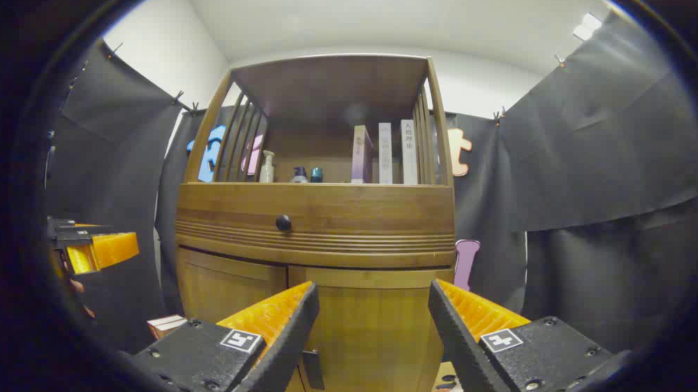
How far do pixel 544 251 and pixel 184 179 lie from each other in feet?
4.047

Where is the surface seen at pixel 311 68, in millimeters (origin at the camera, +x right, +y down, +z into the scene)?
(-127, -444, 583)

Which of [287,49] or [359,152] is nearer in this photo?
[359,152]

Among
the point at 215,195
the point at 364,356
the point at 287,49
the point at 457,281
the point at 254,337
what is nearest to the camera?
the point at 254,337

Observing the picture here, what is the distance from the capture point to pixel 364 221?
355 mm

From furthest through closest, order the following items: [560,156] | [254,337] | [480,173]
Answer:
[480,173], [560,156], [254,337]

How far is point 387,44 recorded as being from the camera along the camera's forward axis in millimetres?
1587

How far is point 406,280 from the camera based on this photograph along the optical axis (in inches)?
12.94

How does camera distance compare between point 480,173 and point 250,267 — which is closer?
point 250,267

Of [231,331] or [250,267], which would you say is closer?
[231,331]

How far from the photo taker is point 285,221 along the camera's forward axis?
349 millimetres

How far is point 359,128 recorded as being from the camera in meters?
0.686

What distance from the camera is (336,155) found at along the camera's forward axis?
78.6 centimetres

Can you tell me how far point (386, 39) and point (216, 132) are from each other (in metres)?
1.681

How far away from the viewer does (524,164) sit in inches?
32.92

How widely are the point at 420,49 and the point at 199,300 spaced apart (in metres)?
2.389

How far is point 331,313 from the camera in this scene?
32.7 centimetres

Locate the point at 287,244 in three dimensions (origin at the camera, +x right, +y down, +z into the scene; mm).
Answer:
(-103, 89, 352)

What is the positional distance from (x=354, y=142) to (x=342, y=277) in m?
0.476

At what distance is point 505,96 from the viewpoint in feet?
4.211

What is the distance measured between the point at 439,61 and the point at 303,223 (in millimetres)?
1964

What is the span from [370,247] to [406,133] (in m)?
0.477

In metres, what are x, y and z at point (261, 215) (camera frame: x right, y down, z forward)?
(-0.152, 0.038, 0.368)
